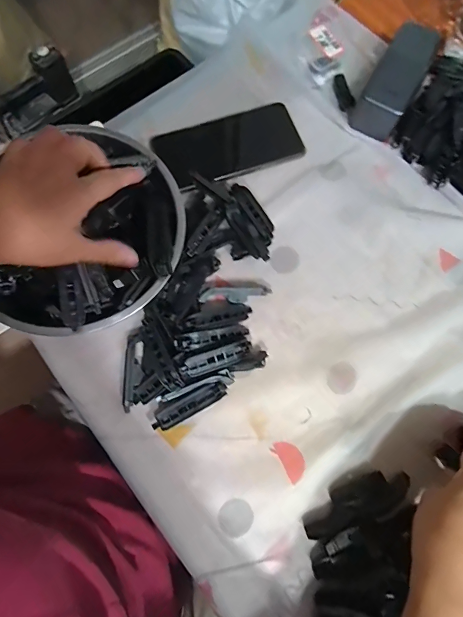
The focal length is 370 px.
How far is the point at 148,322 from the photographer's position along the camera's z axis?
36.9 centimetres

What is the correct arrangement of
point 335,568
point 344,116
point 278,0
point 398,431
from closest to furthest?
point 335,568, point 398,431, point 344,116, point 278,0

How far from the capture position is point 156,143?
430mm

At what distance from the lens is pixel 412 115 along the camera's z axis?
0.437 meters

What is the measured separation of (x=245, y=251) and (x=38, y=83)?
89.7cm

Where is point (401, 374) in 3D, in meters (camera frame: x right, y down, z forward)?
(0.173, 0.067, 0.380)

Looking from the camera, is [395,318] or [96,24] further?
[96,24]

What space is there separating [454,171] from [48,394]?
547 millimetres

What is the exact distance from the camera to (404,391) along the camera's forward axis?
375mm

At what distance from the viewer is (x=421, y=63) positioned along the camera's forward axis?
42.6 centimetres

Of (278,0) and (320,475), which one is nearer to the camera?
(320,475)

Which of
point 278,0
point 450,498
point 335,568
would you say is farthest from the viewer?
point 278,0

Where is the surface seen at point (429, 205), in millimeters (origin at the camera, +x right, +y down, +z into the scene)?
(226, -117, 427)

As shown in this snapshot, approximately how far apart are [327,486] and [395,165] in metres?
0.362

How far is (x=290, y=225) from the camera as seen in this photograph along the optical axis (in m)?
0.421

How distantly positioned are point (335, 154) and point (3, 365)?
3.221ft

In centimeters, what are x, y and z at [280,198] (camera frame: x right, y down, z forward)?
(5.6, -12.6, 42.7)

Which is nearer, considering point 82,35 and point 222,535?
point 222,535

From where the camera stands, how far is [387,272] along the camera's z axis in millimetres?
410

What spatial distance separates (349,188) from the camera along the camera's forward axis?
0.430m

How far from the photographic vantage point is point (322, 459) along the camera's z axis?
35.4 centimetres

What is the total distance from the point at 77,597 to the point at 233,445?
0.556ft

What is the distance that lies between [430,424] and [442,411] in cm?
1.8
